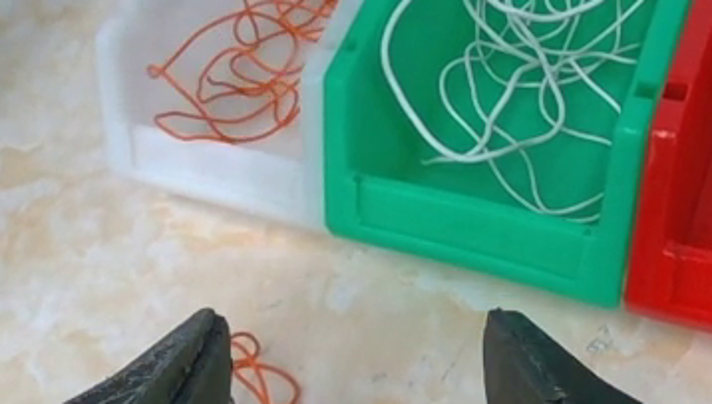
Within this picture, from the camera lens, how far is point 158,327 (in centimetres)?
39.4

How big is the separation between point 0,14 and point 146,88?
0.210 m

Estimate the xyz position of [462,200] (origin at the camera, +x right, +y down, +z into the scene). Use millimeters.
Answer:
(40, -1, 317)

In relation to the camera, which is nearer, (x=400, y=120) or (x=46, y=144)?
(x=400, y=120)

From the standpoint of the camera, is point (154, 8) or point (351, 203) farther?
point (154, 8)

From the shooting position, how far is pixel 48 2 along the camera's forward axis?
0.544 metres

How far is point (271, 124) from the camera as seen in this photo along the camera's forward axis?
0.427 meters

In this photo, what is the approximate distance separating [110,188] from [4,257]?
6.5cm

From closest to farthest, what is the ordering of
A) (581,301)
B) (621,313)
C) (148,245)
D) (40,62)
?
(581,301), (621,313), (148,245), (40,62)

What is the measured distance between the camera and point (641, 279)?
286 millimetres

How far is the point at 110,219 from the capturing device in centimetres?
43.7

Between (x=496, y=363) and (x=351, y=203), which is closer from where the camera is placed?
(x=496, y=363)

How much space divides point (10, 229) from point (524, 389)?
1.316 ft

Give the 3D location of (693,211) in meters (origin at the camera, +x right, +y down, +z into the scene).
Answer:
(0.131, 0.004, 0.329)

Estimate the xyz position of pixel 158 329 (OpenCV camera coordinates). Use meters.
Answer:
(-0.089, 0.058, 0.394)

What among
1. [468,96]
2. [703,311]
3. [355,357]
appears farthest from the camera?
[468,96]

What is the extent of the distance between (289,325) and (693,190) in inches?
6.82

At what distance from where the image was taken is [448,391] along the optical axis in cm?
33.3

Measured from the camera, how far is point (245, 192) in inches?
14.54

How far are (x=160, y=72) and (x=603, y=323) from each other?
0.754ft

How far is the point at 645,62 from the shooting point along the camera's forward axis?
284 millimetres

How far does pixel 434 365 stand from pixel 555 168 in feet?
0.316

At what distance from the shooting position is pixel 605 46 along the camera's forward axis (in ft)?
1.222
